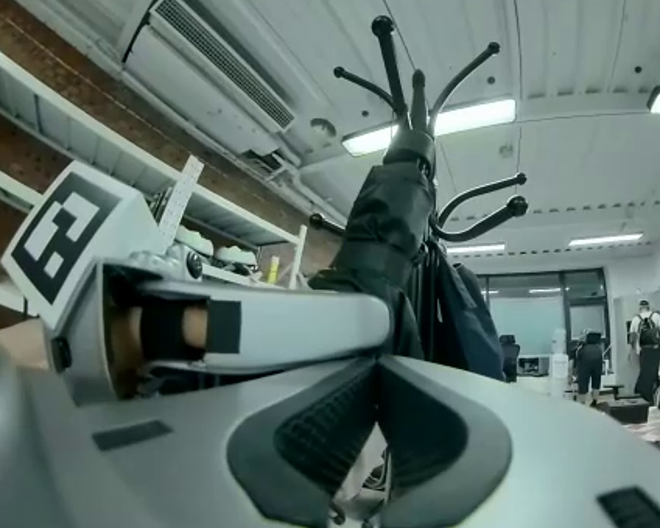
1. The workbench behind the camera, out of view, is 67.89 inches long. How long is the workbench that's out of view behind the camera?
67.89 inches
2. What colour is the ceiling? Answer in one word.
White
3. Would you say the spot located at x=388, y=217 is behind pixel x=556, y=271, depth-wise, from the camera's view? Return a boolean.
False
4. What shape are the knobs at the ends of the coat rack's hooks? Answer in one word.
Round
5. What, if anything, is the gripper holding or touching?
Nothing is clearly held, though its tips are close to a dark fabric-like item and it's hard to tell whether they touch it.
